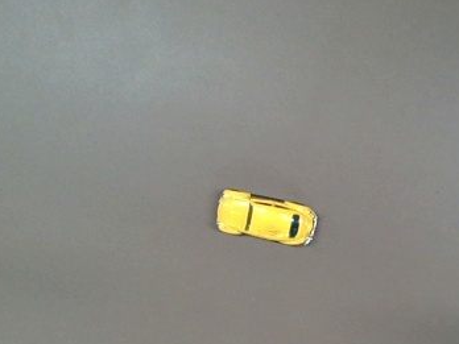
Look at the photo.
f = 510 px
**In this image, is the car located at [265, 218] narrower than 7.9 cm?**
yes

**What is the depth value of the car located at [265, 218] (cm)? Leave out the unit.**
54.6

